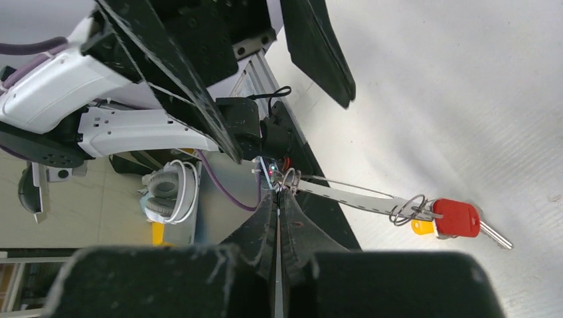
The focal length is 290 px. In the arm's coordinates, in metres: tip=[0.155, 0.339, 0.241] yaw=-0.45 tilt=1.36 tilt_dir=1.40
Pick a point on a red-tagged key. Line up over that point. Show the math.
Red-tagged key: pixel (457, 217)
Where the gripper would land: (452, 225)
Gap right in the image ≈ 0.005 m
Gap up in the image ≈ 0.007 m
Image right, in the arm's axes = (cos(yaw), sin(yaw)) = (cos(-0.45), sin(-0.45)) = (0.900, -0.435)
Image up, in the arm's axes = (-sin(yaw), cos(yaw)) = (0.435, 0.900)
Move = gap right × image right + gap up × image up = 0.005 × (0.900, -0.435) + 0.007 × (0.435, 0.900) = (0.008, 0.004) m
Target = tip + move = (0.155, 0.339) + (0.008, 0.004) = (0.163, 0.343) m
Distance to move = √(0.008² + 0.004²) = 0.009 m
Lined up before moving (within 0.02 m)? 0.009 < 0.02, so yes
